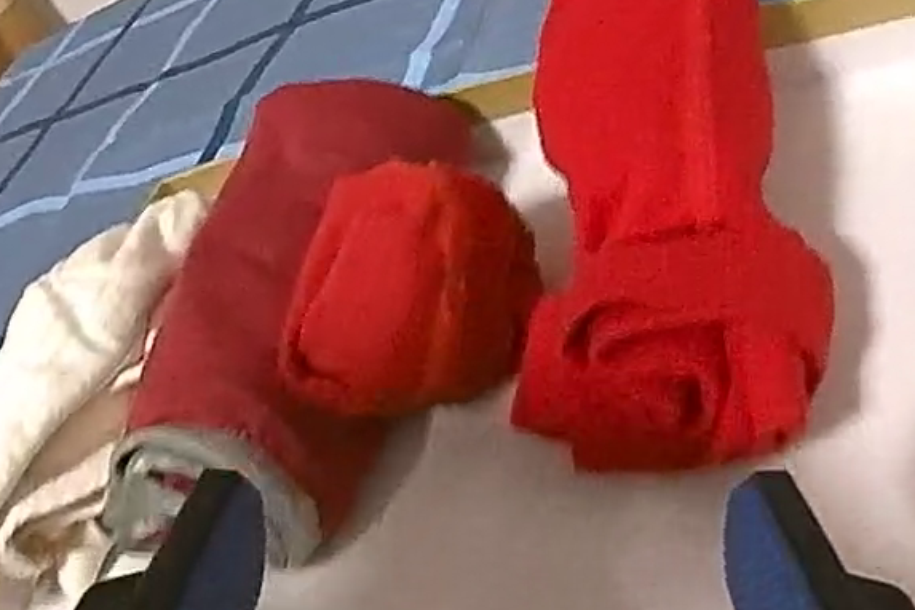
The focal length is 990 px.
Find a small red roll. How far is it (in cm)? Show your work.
Location: (407, 312)
Edge pixels: (382, 422), (450, 165)
Span in pixels = sqrt((450 - 382)^2 + (422 - 165)^2) = 266 px
Actual span: about 5.5 cm
Distance from the camera = focal length * actual span / span in pixels = 990 * 5.5 / 266 = 20.5 cm
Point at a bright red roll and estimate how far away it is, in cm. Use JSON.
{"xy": [663, 192], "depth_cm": 18.2}
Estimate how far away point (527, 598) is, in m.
0.179
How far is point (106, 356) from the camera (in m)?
0.232
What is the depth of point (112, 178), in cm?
41.6
